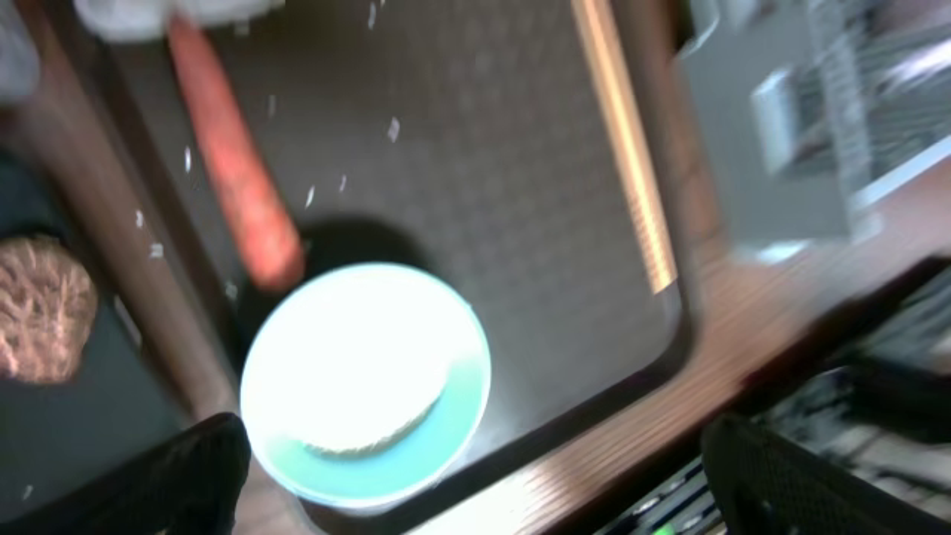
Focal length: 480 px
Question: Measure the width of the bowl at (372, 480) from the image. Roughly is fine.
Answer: Approx. 12cm.

